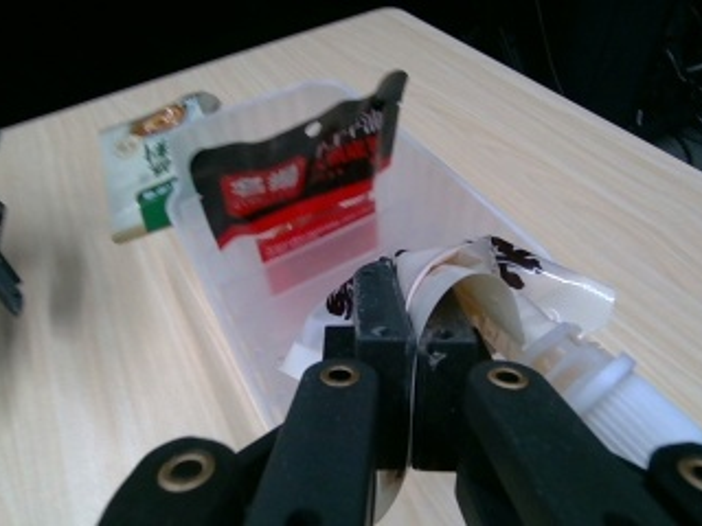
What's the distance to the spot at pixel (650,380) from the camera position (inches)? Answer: 10.8 in
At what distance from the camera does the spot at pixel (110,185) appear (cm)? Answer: 42.4 cm
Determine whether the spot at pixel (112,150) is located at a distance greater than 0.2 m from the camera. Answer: yes
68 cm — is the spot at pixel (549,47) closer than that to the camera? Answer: no
